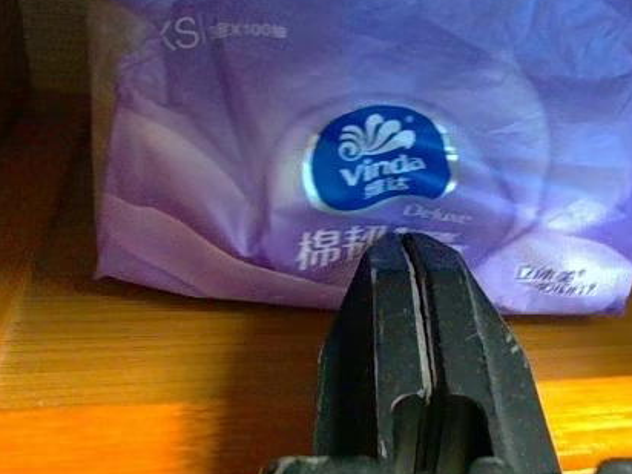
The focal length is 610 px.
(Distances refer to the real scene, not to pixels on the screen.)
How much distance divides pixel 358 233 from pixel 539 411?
0.196 ft

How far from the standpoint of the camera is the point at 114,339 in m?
0.124

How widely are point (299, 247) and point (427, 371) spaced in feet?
0.178

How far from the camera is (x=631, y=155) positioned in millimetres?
126

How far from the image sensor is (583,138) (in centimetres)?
12.2

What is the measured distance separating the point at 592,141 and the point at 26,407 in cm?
12.0

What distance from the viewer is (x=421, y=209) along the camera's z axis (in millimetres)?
121

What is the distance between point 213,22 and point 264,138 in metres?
0.023

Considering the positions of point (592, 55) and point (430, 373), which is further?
point (592, 55)

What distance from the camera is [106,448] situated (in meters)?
0.101

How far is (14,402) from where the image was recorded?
0.366 ft

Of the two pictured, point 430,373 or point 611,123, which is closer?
point 430,373

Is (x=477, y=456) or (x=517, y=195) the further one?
(x=517, y=195)

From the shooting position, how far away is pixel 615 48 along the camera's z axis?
0.125 metres

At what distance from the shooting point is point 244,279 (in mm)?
127

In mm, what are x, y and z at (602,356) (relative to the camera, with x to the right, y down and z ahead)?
(65, 27, 133)

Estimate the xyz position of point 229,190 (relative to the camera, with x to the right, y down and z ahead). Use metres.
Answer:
(-0.017, -0.009, 0.119)

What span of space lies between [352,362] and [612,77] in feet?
0.301

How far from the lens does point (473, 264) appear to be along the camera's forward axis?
0.129 meters

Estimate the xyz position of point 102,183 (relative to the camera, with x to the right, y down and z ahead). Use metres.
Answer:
(-0.044, -0.011, 0.127)

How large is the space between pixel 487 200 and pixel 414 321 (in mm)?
51
